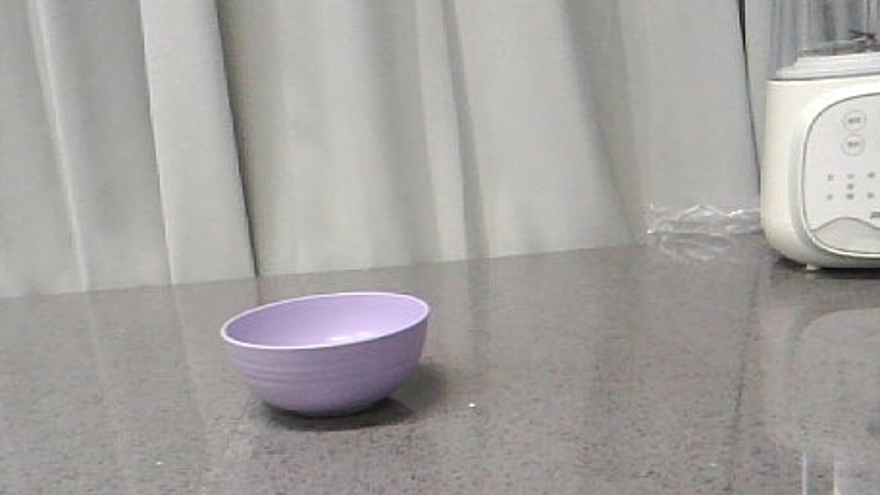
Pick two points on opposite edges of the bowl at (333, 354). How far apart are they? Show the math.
Actual size: about 11.5 cm
Edge pixels: (230, 354), (420, 354)
Size in pixels = 420 - 230 = 190 px
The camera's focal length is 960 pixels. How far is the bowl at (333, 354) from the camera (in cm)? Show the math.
Depth = focal length * actual size / size in pixels = 960 * 11.5 / 190 = 58.1 cm
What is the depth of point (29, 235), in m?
1.055
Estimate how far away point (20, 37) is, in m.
1.002
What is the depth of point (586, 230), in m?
1.048
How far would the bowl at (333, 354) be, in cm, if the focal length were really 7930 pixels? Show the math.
Depth = focal length * actual size / size in pixels = 7930 * 11.5 / 190 = 480.0 cm
